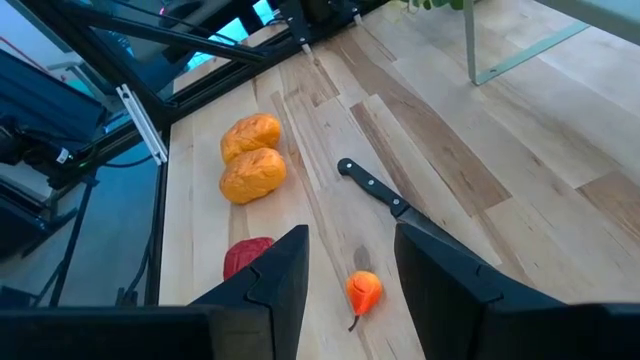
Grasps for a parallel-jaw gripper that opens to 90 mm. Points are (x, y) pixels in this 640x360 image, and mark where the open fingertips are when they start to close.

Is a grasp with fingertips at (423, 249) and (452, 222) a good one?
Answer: No

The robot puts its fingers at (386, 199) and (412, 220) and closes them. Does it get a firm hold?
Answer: No

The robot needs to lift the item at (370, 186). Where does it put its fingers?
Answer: [[370, 207], [395, 183]]

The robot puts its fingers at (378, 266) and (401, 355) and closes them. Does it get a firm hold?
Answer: No

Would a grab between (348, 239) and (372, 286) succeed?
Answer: No

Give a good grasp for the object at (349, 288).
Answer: [[343, 317], [388, 272]]

